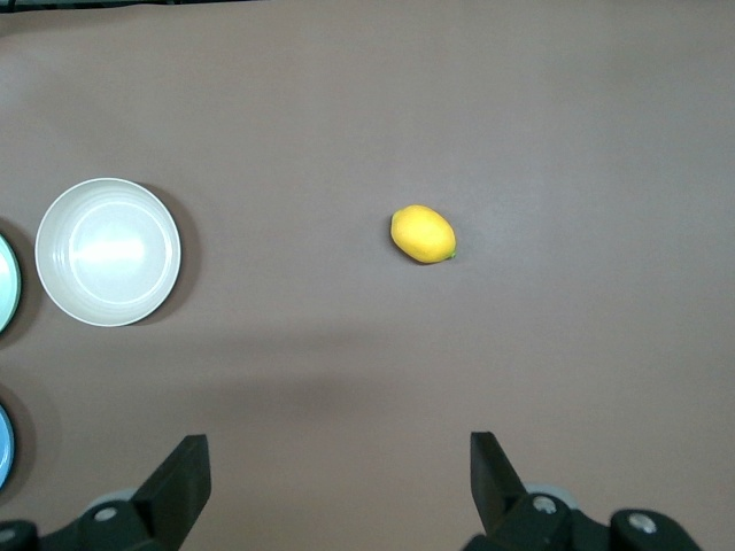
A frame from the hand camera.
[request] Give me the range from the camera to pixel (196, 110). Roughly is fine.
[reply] It's 60cm away.
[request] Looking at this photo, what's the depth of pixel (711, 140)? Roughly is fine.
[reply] Maybe 57cm.
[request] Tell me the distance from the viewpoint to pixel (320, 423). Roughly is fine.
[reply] It's about 61cm away.
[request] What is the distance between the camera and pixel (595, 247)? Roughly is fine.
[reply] Somewhere near 58cm.
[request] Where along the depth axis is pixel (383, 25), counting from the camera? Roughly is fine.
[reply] About 59cm.
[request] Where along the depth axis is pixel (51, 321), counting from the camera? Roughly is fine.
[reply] Estimated at 62cm.
